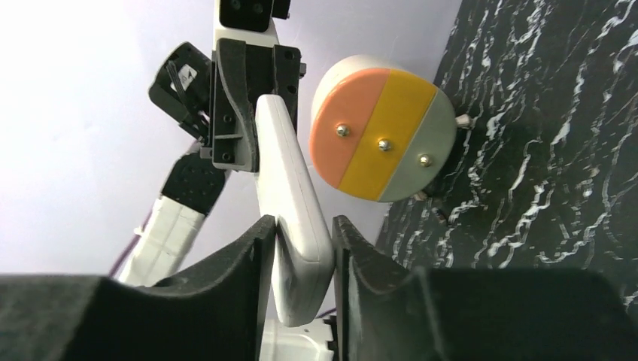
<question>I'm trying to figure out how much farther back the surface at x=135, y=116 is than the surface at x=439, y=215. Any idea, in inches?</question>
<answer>4.8</answer>
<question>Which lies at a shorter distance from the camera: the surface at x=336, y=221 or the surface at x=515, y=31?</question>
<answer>surface at x=336, y=221</answer>
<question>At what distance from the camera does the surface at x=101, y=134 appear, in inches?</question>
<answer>26.5</answer>
